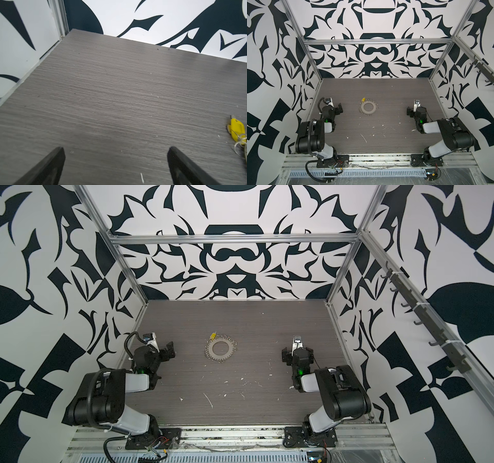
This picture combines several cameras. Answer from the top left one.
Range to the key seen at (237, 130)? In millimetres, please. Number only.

201

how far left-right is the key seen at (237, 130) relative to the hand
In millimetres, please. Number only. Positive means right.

230

